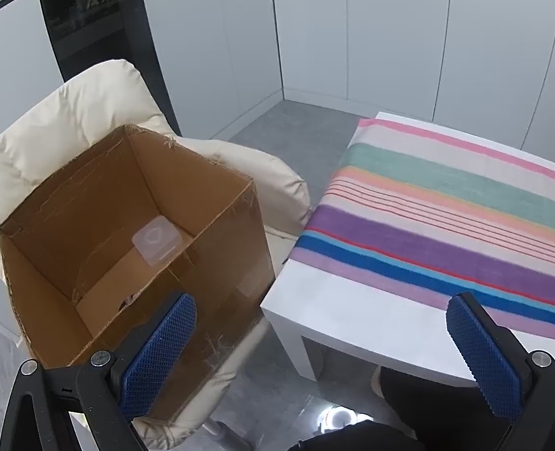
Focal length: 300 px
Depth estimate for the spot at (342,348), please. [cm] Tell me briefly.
From the viewpoint of this photo, the spot at (342,348) is 35.0 centimetres away.
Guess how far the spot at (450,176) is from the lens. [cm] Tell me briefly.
From where the picture was taken, the spot at (450,176) is about 48.2 centimetres away.
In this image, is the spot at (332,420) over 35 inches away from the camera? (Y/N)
N
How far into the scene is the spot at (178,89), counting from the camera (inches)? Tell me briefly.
The spot at (178,89) is at a depth of 43.7 inches.
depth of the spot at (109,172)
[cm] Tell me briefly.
Measured from the camera, the spot at (109,172) is 43.6 centimetres away.
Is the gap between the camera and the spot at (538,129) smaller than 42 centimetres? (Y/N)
N
